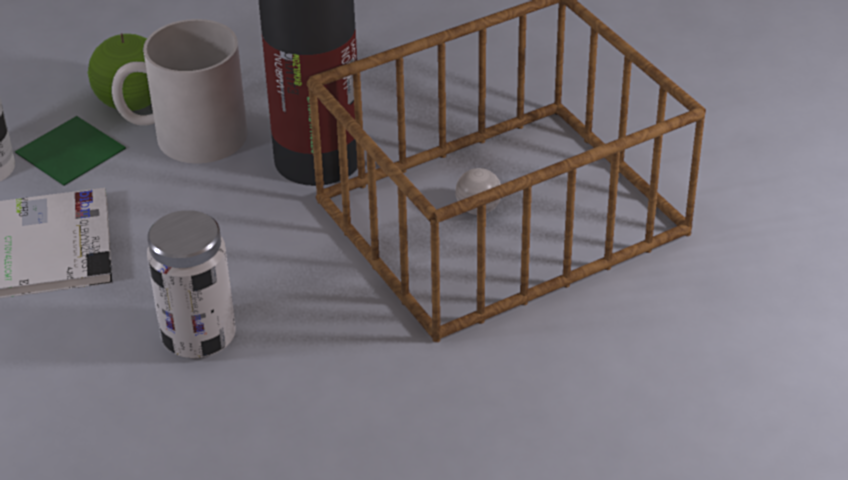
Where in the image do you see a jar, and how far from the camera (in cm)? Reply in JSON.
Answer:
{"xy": [190, 284], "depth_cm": 139.9}

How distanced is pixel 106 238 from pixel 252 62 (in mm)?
318

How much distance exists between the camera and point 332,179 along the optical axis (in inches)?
64.44

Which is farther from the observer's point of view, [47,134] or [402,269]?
[47,134]

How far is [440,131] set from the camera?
164.6cm

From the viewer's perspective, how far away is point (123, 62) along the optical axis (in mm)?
1683

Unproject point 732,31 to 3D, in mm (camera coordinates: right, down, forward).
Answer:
(335, -227, 1824)

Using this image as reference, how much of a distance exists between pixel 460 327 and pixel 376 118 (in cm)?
32.6

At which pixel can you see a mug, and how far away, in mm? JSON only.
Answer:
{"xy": [191, 99], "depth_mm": 1616}

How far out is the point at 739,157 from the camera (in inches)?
65.36

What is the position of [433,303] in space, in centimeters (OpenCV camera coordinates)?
(0.8, 5.5, 144.3)

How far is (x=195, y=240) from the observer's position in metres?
1.395

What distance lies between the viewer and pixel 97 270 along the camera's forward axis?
1.533 meters

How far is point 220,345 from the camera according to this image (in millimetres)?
1458

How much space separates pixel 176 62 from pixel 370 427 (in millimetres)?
485

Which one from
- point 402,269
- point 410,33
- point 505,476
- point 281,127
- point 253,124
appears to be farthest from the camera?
point 410,33

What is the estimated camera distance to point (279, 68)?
5.106ft

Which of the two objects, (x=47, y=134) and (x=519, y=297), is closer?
(x=519, y=297)

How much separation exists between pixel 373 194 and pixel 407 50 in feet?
0.512
